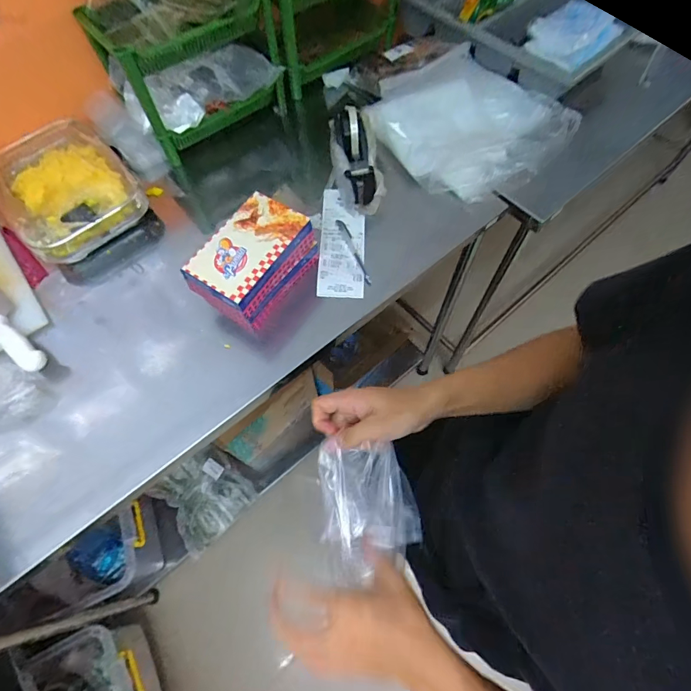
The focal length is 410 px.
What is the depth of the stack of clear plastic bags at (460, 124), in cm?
79.6
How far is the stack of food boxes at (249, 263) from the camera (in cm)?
65.5
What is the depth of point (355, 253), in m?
0.730
